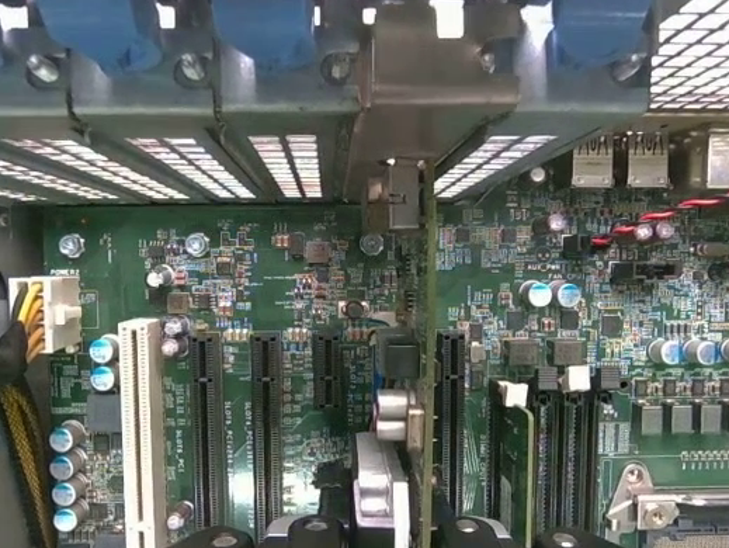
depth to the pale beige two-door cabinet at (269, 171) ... Not in frame.
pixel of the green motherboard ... (263, 311)
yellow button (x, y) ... No yellow button visible.
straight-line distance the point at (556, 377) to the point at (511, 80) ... 11.9 cm.
